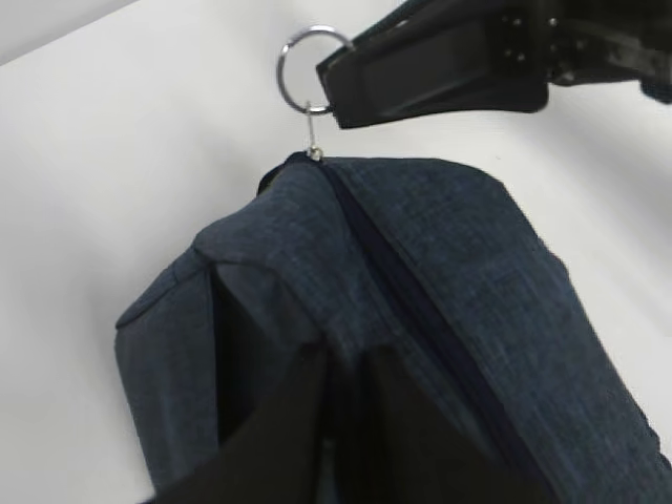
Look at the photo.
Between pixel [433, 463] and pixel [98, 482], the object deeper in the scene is pixel [98, 482].
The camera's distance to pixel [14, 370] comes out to 317 millimetres.
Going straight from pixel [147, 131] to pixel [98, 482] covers 236 millimetres.
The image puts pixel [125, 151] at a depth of 379 millimetres.
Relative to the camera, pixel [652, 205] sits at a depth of 427 millimetres.
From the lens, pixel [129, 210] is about 364 millimetres away.
